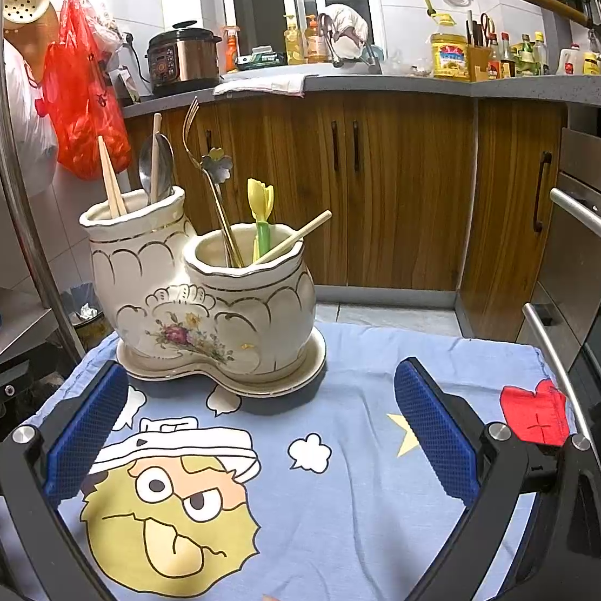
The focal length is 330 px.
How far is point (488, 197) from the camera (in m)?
0.717
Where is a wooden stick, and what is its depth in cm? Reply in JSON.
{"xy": [155, 185], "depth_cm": 24.3}
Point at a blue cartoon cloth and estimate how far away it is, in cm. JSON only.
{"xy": [311, 499], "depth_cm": 17.0}
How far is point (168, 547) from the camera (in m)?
0.144
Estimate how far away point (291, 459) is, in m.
0.200
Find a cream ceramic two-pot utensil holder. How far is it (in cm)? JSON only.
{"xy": [176, 306], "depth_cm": 22.2}
